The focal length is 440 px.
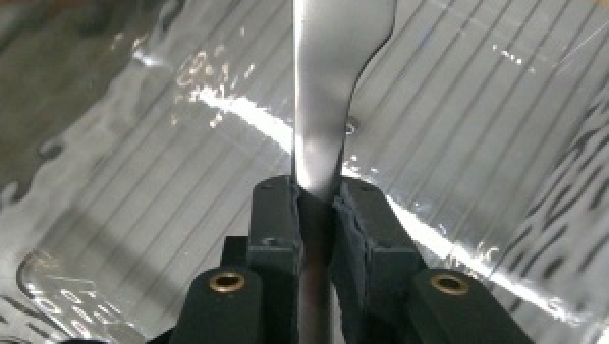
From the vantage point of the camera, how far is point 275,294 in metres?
0.074

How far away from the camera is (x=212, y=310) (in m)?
0.062

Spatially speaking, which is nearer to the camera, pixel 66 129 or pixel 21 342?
pixel 21 342

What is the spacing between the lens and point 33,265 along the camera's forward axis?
16.7 centimetres

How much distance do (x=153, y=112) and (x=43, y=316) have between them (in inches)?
3.62

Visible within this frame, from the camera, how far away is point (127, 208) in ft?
0.570

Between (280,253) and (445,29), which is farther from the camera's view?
(445,29)

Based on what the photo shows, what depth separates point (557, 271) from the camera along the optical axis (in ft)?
0.417

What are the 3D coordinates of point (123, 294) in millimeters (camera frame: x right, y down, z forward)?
(-70, 47, 165)

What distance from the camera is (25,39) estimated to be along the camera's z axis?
131mm

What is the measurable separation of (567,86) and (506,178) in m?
0.047

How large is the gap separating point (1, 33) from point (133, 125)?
0.217ft

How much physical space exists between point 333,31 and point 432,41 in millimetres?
115

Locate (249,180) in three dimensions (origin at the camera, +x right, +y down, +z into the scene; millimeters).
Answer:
(-22, 3, 176)

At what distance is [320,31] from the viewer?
9.0 cm

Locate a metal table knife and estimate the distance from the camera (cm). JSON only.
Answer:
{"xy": [341, 35], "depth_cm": 9.1}

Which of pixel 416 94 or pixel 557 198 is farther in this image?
pixel 416 94

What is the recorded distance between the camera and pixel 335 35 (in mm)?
91
